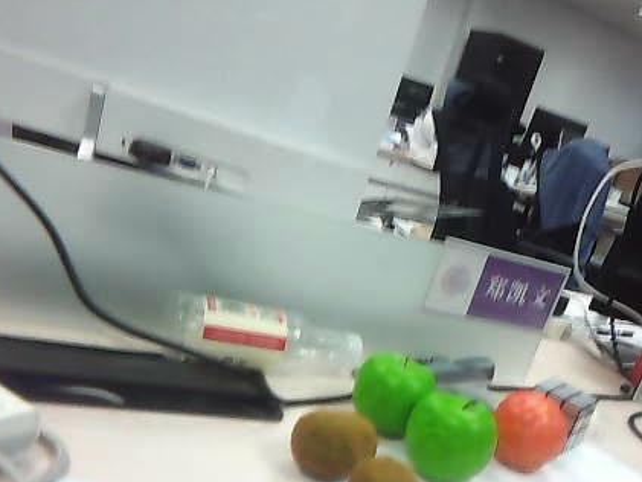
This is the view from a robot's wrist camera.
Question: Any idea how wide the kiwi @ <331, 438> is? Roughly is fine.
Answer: Approx. 0.07 m.

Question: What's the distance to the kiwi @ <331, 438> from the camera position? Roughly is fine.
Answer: Approx. 0.54 m.

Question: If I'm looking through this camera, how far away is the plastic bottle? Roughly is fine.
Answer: Approx. 0.67 m.

